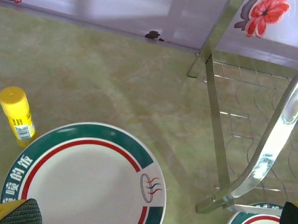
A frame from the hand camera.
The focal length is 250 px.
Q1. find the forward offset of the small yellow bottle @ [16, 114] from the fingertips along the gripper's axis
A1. It's 175 millimetres.

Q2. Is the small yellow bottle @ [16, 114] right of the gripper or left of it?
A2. The small yellow bottle @ [16, 114]? left.

